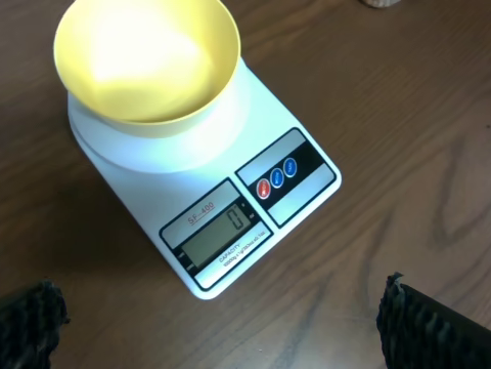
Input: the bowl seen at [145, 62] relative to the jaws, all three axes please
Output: Estimate: 61 millimeters left, 45 millimeters up and 204 millimeters forward.
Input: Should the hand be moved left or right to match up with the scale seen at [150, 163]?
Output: Left, judging by the image.
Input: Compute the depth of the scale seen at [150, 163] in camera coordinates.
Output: Depth: 241 millimeters.
